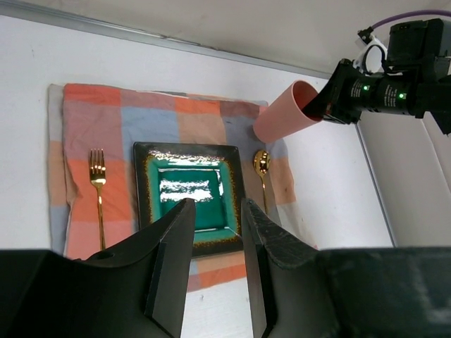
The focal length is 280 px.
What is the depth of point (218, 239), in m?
0.50
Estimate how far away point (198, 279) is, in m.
0.47
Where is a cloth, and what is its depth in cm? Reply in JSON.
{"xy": [107, 117], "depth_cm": 47.2}
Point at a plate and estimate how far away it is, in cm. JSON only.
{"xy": [174, 172], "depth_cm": 50.3}
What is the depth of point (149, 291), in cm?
6.7
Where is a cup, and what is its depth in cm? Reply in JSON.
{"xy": [282, 119], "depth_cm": 52.5}
